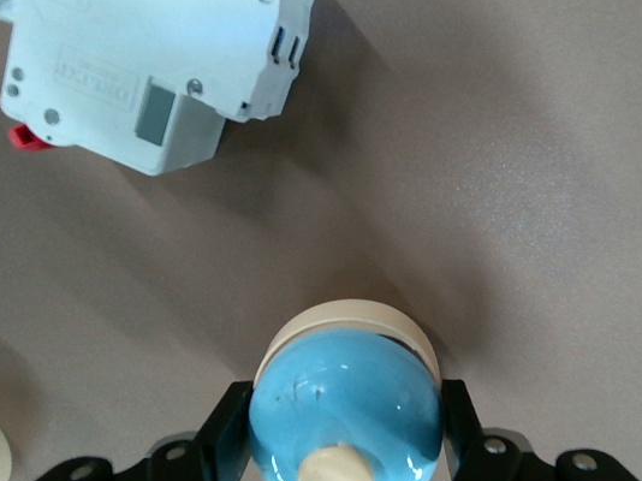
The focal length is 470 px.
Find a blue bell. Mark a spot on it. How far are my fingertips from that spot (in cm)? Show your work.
Where the fingertips would meet: pixel (347, 399), depth ≈ 16.4 cm
Blue bell: pixel (348, 415), depth ≈ 12.1 cm
Forward = object depth − fingertip depth = 12.1 − 16.4 = -4.3 cm
Right of the fingertips ≈ 0.3 cm
Down from the fingertips ≈ -1.2 cm
Distance = √(forward² + right² + down²) = √((-4.3)² + 0.3² + (-1.2)²) = 4.5 cm
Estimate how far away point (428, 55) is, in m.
0.141
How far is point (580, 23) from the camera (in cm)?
13.6
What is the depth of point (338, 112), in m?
0.147
